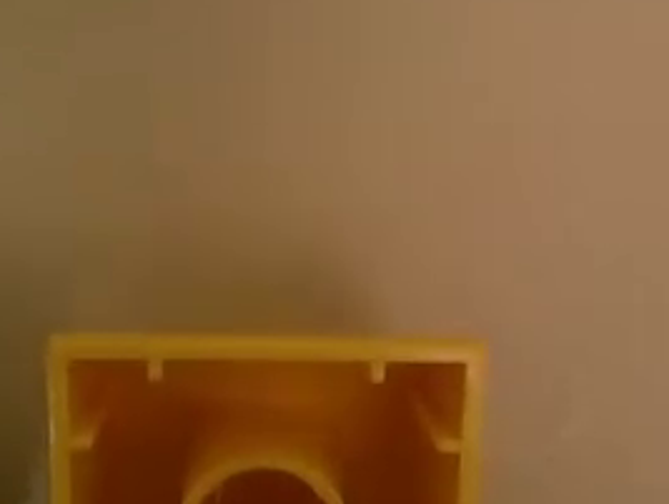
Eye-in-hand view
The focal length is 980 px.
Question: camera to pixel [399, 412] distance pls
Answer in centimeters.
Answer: 8.2 centimeters

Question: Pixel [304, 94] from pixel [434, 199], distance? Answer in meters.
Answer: 0.016 meters

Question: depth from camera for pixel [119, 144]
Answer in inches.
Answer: 3.7 inches

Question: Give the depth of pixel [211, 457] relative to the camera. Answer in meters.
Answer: 0.074 meters

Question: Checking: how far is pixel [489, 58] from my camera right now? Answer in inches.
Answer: 3.8 inches

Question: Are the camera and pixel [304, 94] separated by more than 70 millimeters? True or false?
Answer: True

